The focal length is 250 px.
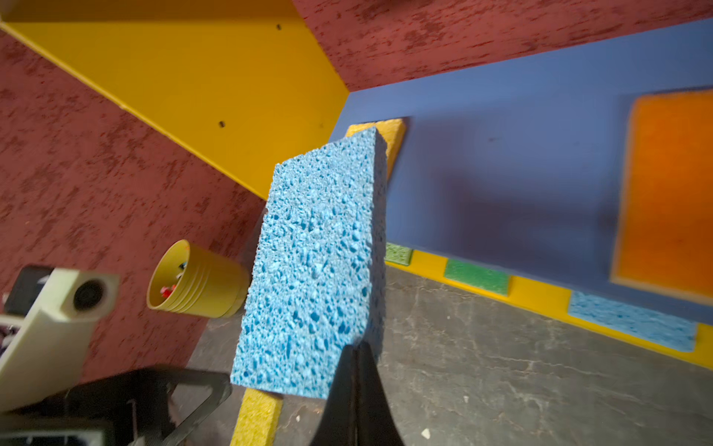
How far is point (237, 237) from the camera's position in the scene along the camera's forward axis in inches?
26.57

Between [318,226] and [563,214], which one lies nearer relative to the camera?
[318,226]

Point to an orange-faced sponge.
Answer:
(664, 193)

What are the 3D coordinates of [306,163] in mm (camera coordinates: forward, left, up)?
(154, 28, 31)

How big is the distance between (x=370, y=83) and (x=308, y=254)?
527 mm

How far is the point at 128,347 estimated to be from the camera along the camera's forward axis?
0.521 m

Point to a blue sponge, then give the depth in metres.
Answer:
(316, 262), 0.120 metres

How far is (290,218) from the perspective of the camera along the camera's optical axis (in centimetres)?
14.2

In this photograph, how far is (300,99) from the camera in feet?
1.052

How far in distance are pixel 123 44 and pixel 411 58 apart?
0.418 m

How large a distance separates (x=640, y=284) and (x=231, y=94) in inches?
13.30

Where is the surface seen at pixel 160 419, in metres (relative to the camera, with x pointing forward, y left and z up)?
(0.191, 0.147, -0.145)

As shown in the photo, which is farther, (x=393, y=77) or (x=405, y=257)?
(x=393, y=77)

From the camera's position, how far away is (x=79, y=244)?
0.449 metres

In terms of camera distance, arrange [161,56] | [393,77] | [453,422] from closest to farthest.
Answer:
[161,56] < [453,422] < [393,77]

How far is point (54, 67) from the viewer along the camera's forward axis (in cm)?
40.4

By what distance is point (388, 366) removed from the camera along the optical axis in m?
0.333

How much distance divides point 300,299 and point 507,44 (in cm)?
45.9

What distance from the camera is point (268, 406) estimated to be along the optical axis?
390 millimetres
